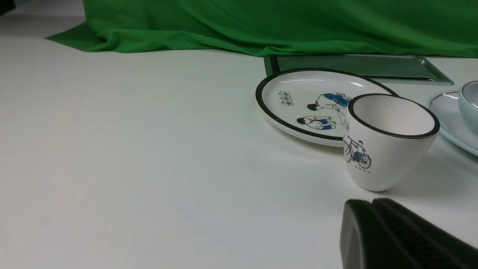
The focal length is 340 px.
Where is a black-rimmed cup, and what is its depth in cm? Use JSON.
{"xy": [402, 136], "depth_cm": 26.7}
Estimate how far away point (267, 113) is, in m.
0.392
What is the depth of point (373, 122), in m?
0.331
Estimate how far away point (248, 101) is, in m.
0.465
